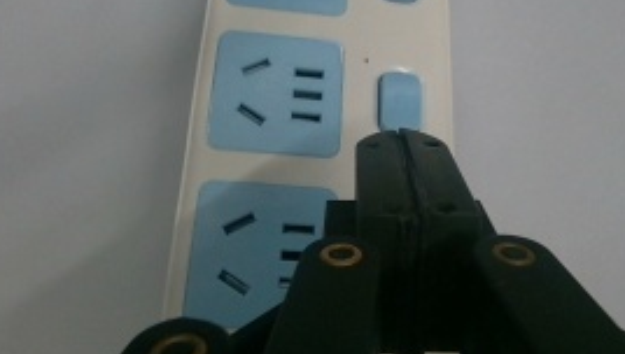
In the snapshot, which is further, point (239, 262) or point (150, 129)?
point (150, 129)

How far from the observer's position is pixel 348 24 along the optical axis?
0.464 ft

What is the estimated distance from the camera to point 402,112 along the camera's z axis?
135mm

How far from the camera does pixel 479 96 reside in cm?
17.1

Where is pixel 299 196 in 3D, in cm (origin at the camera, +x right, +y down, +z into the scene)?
(-0.3, 0.5, 12.8)

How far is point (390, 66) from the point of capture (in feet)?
0.457

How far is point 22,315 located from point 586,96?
19.1 centimetres

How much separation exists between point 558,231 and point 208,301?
11.2cm

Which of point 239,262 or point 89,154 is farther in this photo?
point 89,154

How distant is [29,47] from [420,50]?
0.405 ft

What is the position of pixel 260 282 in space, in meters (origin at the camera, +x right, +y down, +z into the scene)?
(-0.012, 0.025, 0.123)

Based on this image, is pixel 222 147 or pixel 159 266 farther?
pixel 159 266

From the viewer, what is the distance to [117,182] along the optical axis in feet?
0.510

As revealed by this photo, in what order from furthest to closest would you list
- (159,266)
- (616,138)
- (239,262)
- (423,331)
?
(616,138) > (159,266) > (239,262) > (423,331)

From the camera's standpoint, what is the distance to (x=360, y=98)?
0.447 ft

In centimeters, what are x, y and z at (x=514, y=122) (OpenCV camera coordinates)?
(7.0, -1.9, 16.9)

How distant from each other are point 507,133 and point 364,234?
4.25 inches

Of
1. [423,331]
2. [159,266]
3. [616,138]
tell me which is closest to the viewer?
[423,331]

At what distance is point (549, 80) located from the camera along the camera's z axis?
0.174 m

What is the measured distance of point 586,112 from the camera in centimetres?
17.2

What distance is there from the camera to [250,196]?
0.419 feet

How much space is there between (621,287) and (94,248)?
16.2 cm

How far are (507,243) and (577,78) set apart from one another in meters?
0.130
